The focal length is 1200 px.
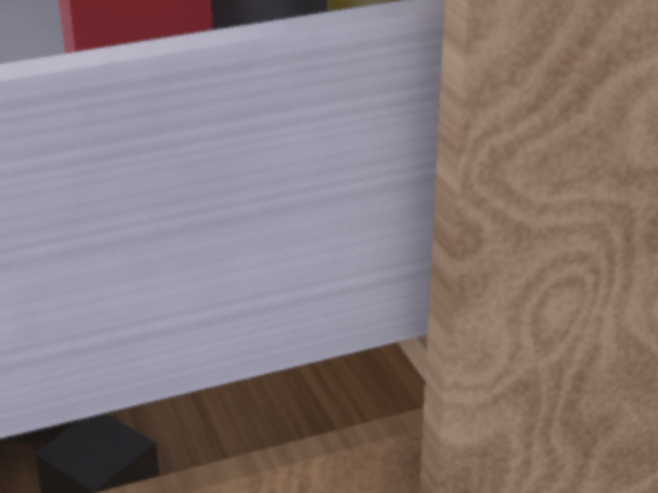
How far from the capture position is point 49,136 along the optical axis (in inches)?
9.54

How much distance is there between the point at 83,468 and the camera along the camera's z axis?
39.5cm

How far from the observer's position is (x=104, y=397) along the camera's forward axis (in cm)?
28.2

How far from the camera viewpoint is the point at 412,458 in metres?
0.33

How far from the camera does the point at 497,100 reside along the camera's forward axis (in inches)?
10.21

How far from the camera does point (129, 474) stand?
399 millimetres

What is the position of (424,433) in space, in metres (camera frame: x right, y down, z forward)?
(0.025, 0.048, 0.317)

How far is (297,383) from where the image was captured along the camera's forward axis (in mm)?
478

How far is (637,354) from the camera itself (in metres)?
0.32

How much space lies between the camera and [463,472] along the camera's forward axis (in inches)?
12.48
